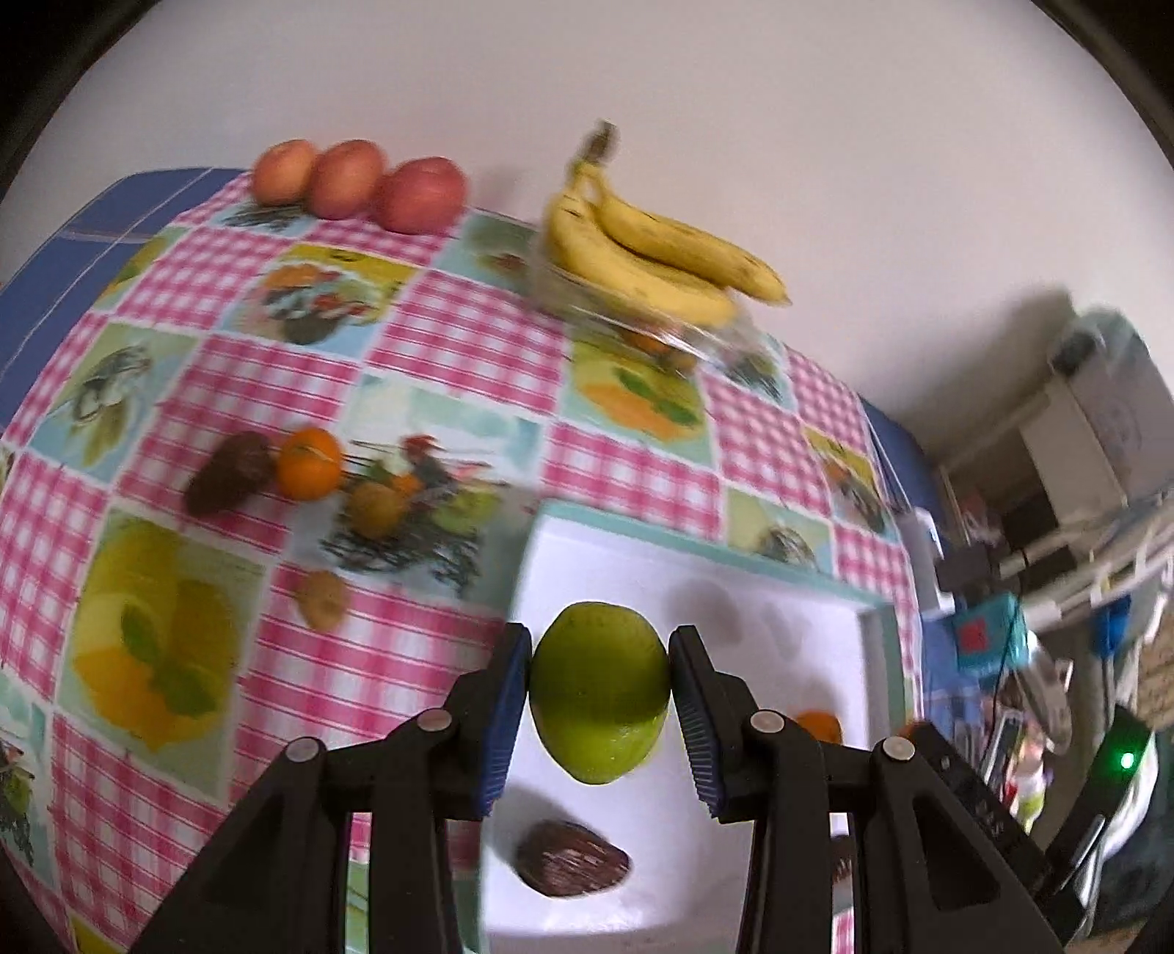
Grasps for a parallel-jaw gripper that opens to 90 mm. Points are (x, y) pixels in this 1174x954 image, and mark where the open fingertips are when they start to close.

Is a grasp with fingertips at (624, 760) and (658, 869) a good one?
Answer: No

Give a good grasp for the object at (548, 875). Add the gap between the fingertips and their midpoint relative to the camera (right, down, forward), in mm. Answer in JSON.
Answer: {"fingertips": [[525, 904], [598, 810]], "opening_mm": 60, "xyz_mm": [-15, 155, 161]}

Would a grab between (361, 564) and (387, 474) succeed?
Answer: Yes

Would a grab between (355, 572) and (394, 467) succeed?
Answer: Yes

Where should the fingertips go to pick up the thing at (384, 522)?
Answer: [[327, 522], [421, 511]]

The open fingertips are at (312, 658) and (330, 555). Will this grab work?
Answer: Yes

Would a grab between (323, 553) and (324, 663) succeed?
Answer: Yes

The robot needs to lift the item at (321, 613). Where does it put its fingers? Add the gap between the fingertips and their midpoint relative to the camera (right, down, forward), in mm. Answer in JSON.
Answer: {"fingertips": [[288, 634], [366, 575]], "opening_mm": 47, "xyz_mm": [-120, 40, 174]}

